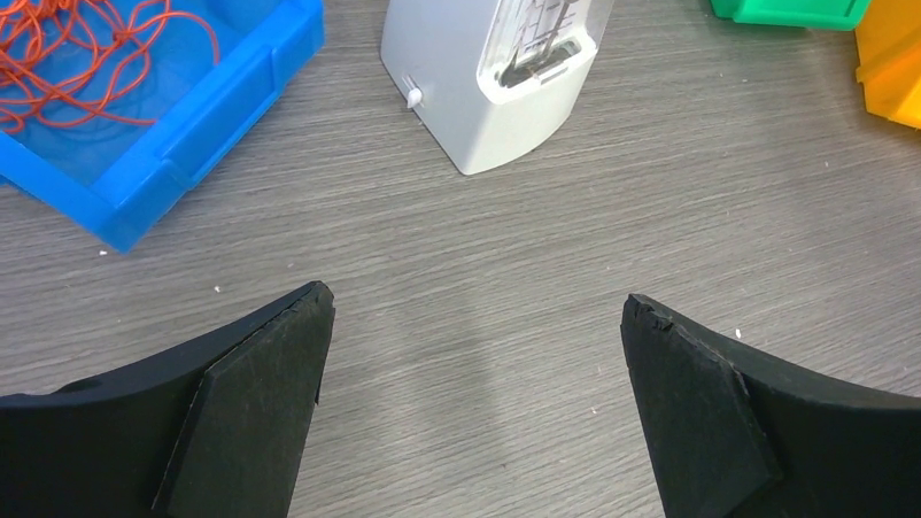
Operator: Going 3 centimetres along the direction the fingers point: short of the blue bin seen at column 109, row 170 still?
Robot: Yes
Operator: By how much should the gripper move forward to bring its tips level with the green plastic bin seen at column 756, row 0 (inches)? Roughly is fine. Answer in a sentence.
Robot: The forward distance from the fingertips along the approach axis to the green plastic bin seen at column 756, row 0 is 12 inches.
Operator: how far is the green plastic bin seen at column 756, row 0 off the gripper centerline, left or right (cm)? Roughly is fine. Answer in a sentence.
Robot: Relative to the jaws, the side-to-side position of the green plastic bin seen at column 756, row 0 is 21 centimetres to the right.
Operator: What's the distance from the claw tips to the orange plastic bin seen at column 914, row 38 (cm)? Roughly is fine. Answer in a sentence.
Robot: Measured from the fingertips, the orange plastic bin seen at column 914, row 38 is 44 centimetres away.
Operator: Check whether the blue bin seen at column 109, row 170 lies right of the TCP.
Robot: No
